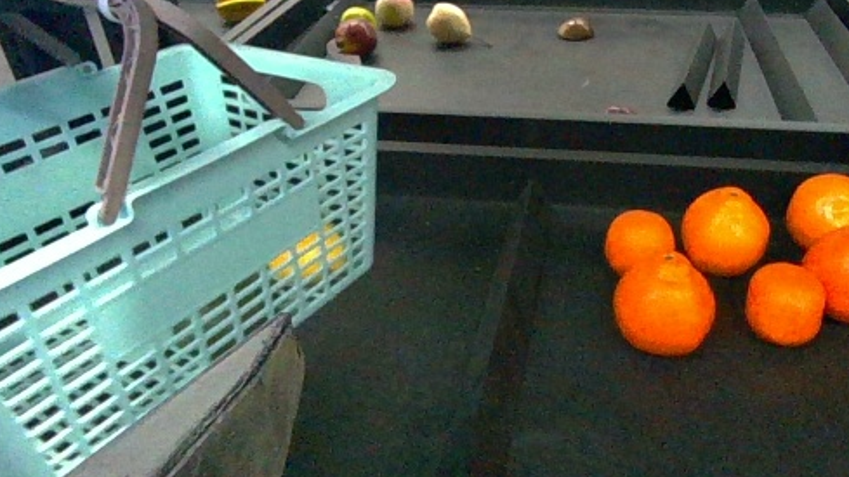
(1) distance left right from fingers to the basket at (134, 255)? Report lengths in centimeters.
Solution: 23.3 centimetres left.
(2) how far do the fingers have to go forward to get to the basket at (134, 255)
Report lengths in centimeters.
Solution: Roughly 25.1 centimetres.
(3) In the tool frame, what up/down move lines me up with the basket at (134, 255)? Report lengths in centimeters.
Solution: 17.4 centimetres down.
